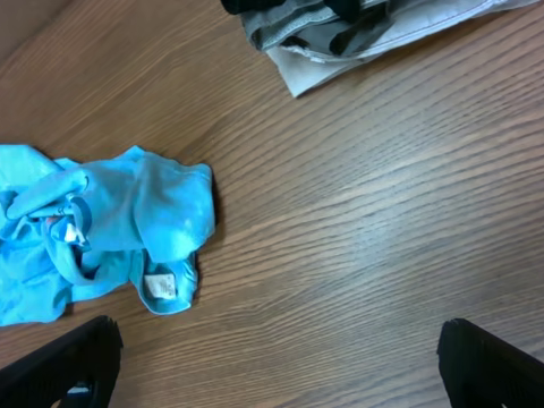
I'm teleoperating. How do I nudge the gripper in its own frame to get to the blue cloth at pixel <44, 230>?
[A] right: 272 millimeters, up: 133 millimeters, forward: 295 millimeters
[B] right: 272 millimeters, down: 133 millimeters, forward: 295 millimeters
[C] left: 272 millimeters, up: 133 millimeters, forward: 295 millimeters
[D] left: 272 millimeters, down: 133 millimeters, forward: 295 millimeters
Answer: D
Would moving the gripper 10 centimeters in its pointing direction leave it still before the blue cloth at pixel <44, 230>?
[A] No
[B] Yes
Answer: B
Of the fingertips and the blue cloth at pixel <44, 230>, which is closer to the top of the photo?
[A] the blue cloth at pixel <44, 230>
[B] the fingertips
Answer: A
